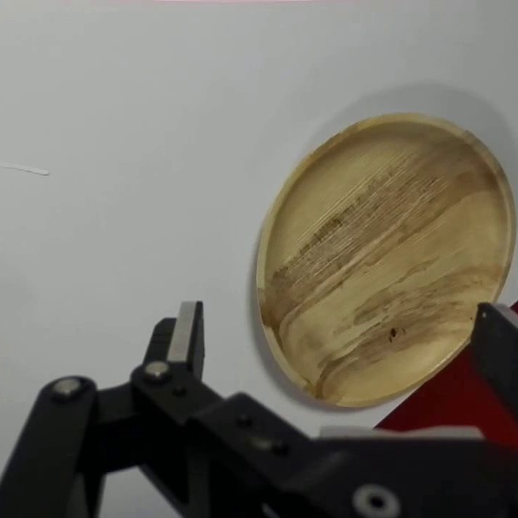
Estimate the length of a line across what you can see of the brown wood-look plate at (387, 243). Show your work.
Real size ~ 26.5 cm
Edge pixels: (293, 381), (465, 131)
Size in the image = sqrt((465 - 293)**2 + (381 - 131)**2) = 303 px
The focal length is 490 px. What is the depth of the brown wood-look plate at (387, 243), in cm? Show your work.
Depth = focal length * real size / size in the image = 490 * 26.5 / 303 = 42.9 cm
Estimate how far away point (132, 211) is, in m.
0.359
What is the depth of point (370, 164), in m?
0.413
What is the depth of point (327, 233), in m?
0.419
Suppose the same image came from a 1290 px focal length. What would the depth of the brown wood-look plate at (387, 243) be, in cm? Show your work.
Depth = focal length * real size / size in the image = 1290 * 26.5 / 303 = 112.8 cm
